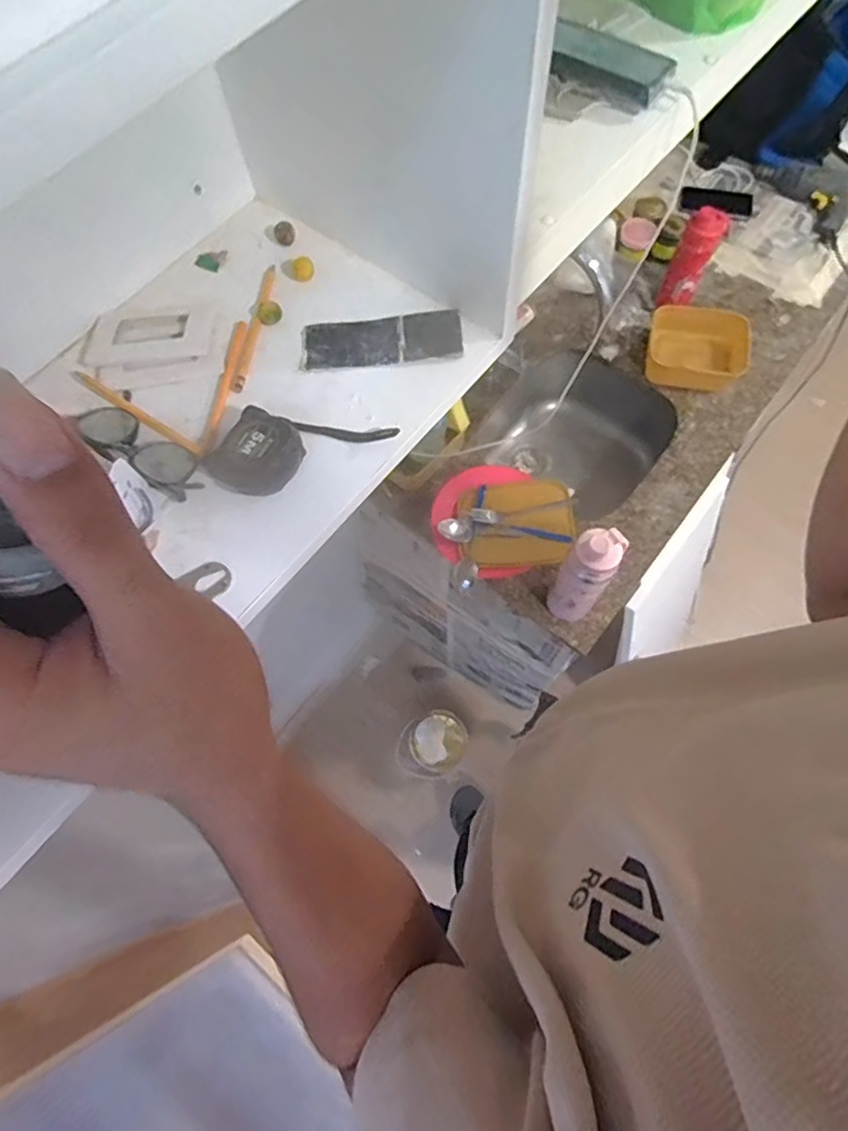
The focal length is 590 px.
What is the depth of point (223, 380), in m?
0.547
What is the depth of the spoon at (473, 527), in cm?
102.7
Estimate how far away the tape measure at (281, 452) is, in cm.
50.4
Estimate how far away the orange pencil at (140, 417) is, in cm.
53.7
